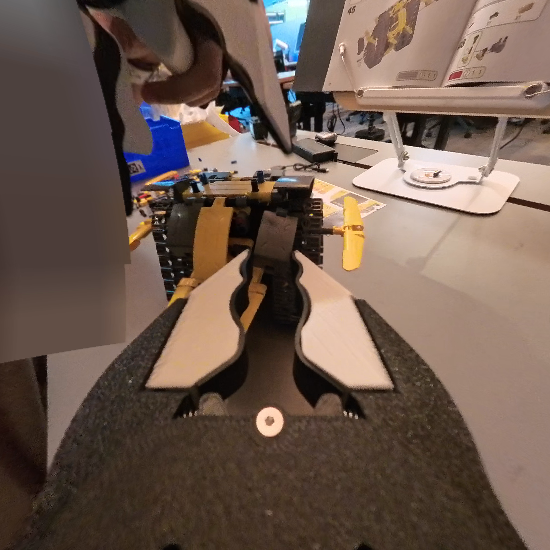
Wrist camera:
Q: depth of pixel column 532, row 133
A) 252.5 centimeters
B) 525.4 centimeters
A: A
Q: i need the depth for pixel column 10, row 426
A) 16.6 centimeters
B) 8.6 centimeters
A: A
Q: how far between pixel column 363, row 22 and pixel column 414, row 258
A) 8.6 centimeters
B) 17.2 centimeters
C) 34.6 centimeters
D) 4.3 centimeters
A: C
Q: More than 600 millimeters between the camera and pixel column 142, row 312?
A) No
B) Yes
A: A
